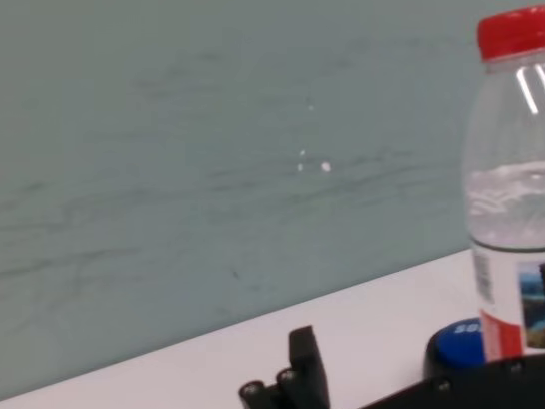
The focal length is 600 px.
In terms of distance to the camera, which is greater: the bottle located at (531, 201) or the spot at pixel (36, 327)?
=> The spot at pixel (36, 327).
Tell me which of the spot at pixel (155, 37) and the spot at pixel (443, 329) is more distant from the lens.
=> The spot at pixel (155, 37).
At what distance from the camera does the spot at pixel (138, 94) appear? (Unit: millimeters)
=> Roughly 502 mm.
